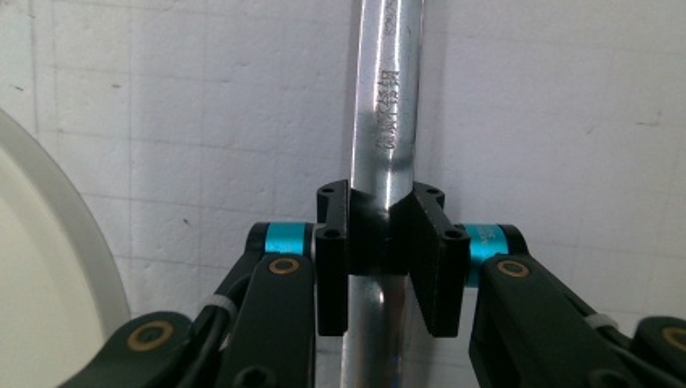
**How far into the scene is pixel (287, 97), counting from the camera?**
roughly 4.3 inches

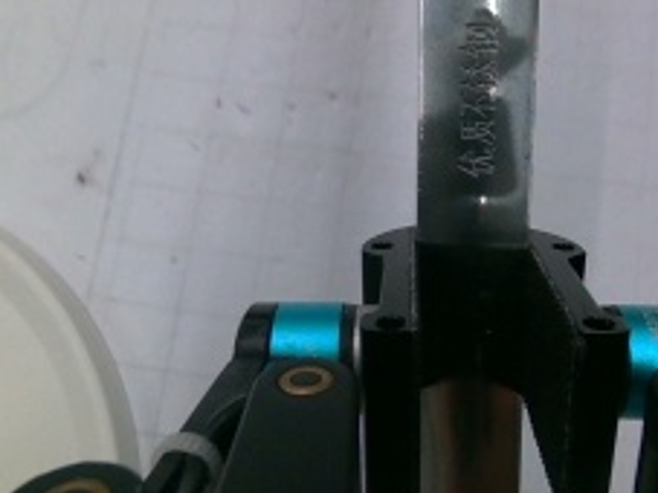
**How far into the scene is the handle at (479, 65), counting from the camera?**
roughly 3.7 inches

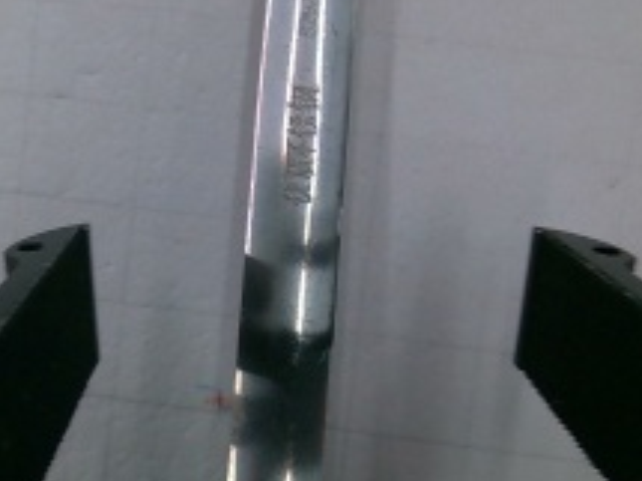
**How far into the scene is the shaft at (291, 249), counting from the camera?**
roughly 4.8 inches

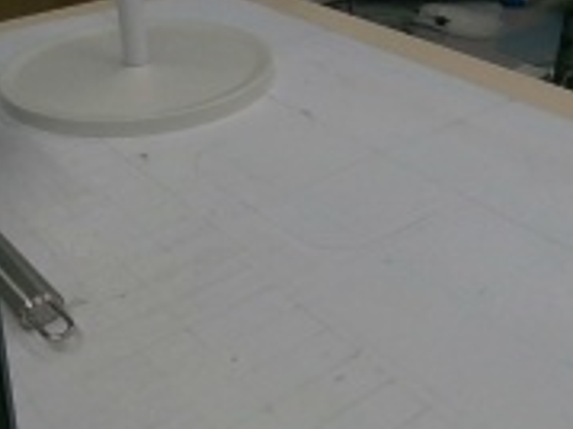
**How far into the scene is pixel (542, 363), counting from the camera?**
roughly 10.9 inches

